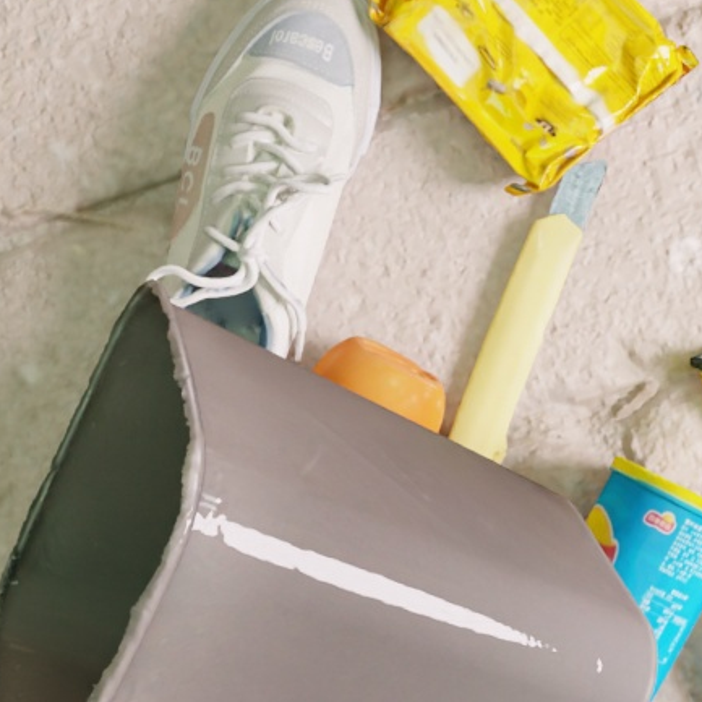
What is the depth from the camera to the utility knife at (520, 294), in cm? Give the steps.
Opposite edges: (577, 164), (474, 451)
True size parallel to the image plane ≈ 14.9 cm
Size in pixels = √((577 − 474)² + (451 − 164)²) = 305 px
Focal length ≈ 1490 px
Depth = focal length × true size / size in pixels = 1490 × 14.9 / 305 = 72.8 cm
